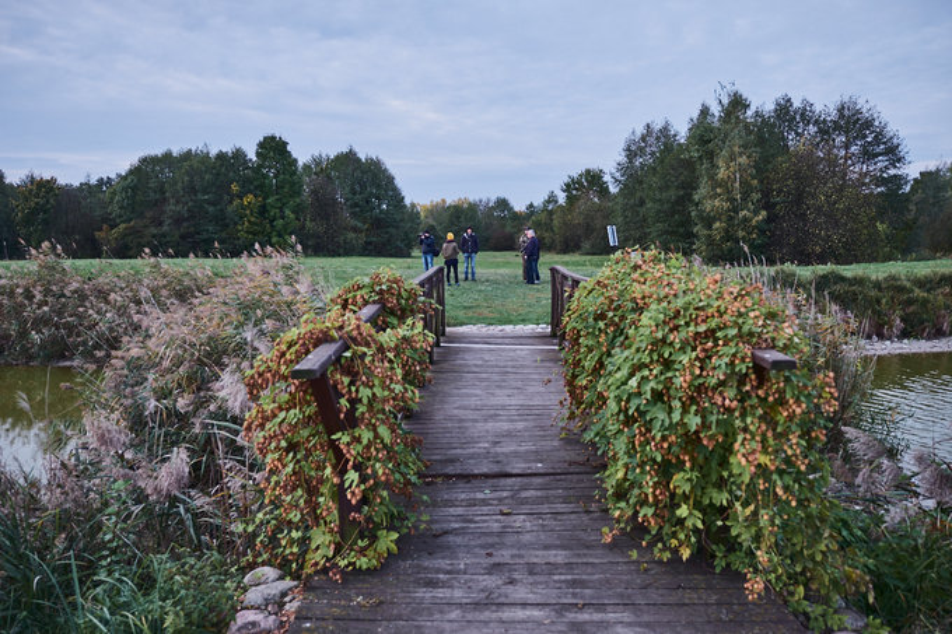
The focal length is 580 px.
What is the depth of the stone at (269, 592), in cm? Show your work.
Opposite edges: (242, 599), (298, 585)
Real size ≈ 29.0 cm
Size in pixels = √((298 - 242)² + (599 - 585)²) = 58 px
Depth = focal length × real size / size in pixels = 580 × 29.0 / 58 = 290.0 cm
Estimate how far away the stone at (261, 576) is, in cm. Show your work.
Opposite edges: (242, 581), (284, 572)
Real size ≈ 23.2 cm
Size in pixels = √((284 - 242)² + (581 - 572)²) = 43 px
Depth = focal length × real size / size in pixels = 580 × 23.2 / 43 = 312.9 cm
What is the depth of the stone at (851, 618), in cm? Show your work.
Opposite edges: (833, 632), (861, 632)
Real size ≈ 13.0 cm
Size in pixels = 861 - 833 = 28 px
Depth = focal length × real size / size in pixels = 580 × 13.0 / 28 = 269.3 cm
